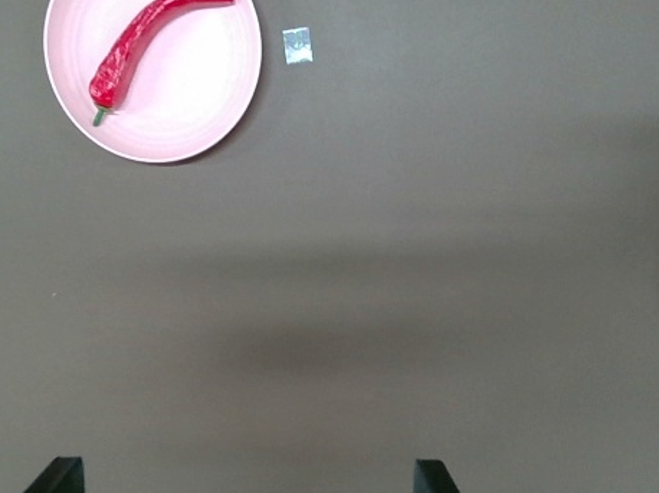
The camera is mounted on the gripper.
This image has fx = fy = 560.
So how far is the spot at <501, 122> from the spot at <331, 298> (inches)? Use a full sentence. The spot at <501, 122> and the spot at <331, 298> sit about 9 inches from each other.
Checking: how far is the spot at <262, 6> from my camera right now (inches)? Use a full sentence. The picture puts the spot at <262, 6> at a depth of 20 inches.
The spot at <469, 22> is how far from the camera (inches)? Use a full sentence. The distance from the camera to the spot at <469, 22> comes out to 20 inches.
